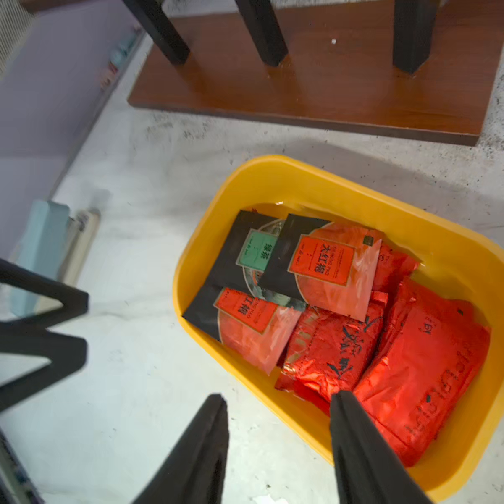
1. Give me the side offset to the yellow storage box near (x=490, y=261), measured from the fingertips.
right: 13.6 cm
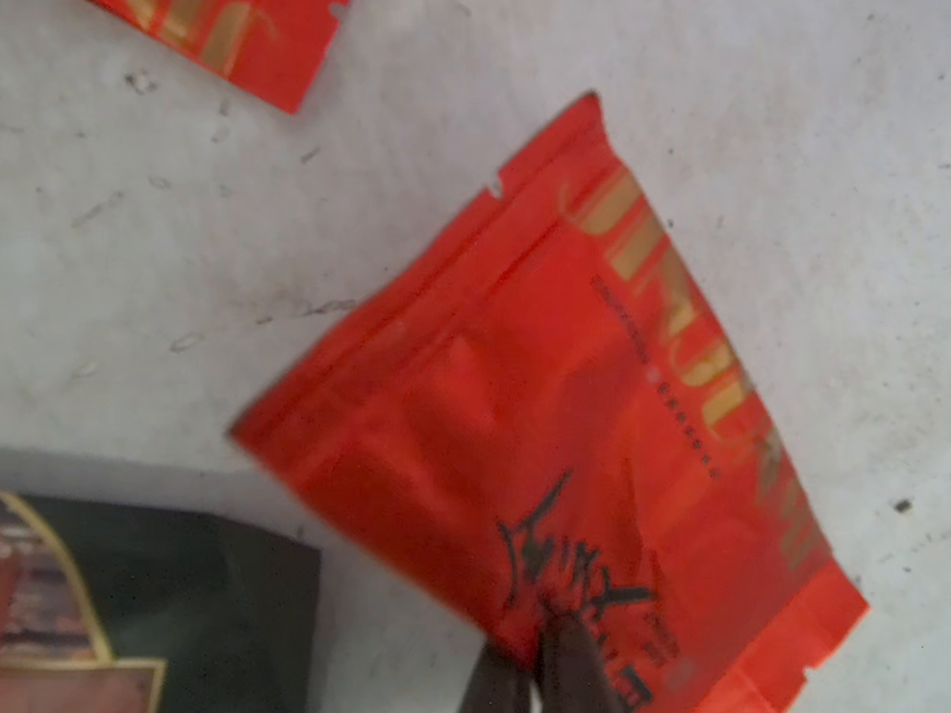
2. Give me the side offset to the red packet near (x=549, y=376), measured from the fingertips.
right: 0.2 cm
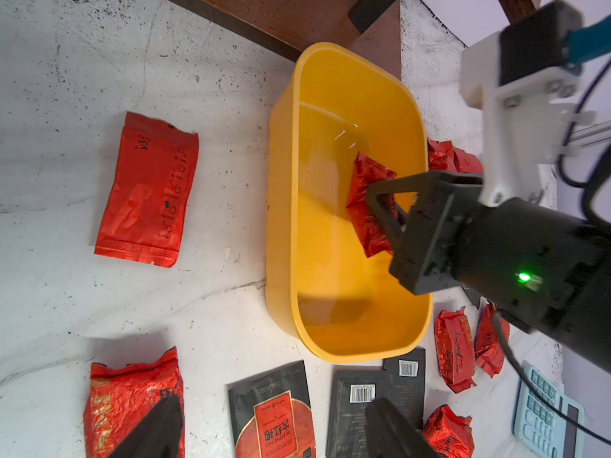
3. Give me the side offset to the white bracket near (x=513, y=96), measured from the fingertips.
right: 12.3 cm
